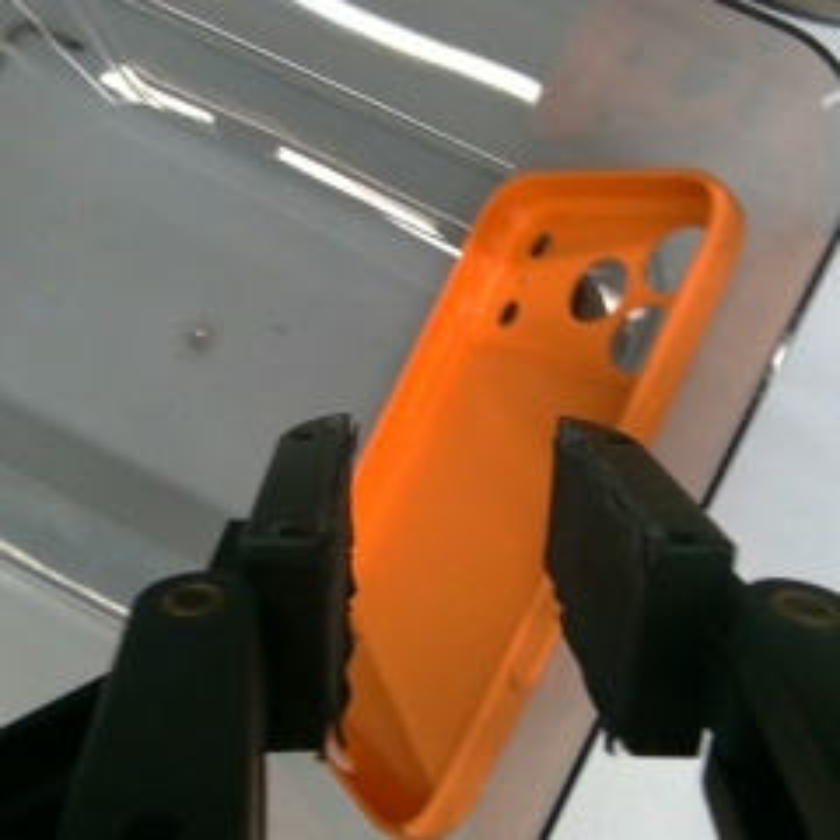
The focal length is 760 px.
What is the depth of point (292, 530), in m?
0.079
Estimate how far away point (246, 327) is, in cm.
21.6
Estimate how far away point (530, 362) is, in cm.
18.8
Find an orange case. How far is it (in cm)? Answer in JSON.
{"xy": [509, 369], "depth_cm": 19.2}
